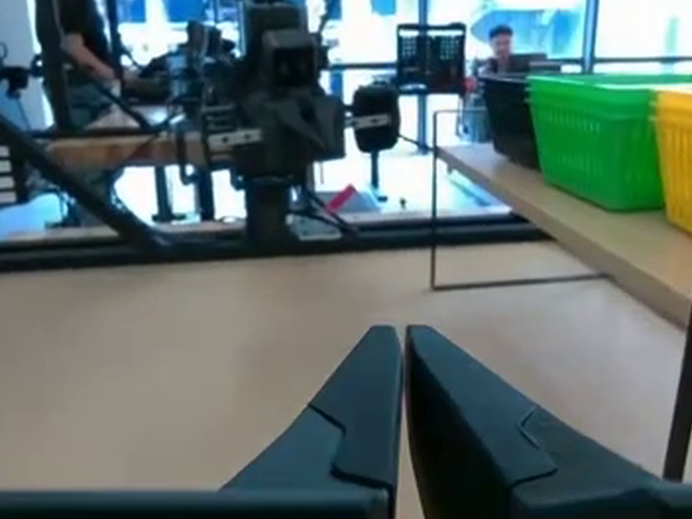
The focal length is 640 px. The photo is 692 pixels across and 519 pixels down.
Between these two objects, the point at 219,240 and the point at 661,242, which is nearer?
the point at 661,242

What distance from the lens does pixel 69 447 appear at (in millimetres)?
414

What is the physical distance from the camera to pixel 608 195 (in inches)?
14.98

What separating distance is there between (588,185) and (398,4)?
12.377 ft

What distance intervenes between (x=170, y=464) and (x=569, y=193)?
1.012 feet

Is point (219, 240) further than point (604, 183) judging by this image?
Yes

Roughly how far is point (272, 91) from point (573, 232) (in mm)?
325

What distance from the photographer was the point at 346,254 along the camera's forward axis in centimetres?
75.6

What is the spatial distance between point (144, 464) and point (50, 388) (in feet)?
0.438

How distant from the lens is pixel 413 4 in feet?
12.696

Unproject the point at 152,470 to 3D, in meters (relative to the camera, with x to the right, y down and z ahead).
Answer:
(-0.117, 0.128, 0.391)

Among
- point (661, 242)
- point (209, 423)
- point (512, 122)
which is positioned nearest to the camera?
point (661, 242)

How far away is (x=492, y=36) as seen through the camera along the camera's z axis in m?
3.926

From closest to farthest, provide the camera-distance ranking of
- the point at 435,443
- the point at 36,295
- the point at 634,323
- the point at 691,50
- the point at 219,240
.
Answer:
the point at 435,443
the point at 634,323
the point at 36,295
the point at 219,240
the point at 691,50

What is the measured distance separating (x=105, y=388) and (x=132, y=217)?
0.980ft

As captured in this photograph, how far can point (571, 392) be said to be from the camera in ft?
1.533

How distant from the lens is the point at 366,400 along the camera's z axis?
3.05 inches

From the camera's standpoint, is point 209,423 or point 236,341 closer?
point 209,423

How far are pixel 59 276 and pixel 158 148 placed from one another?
3.817 feet

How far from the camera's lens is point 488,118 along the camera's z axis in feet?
1.813

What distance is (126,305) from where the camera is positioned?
0.629 meters

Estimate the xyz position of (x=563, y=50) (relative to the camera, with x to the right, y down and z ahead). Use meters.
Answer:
(1.361, -1.312, 3.991)

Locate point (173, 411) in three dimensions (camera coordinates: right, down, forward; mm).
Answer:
(-120, 107, 451)
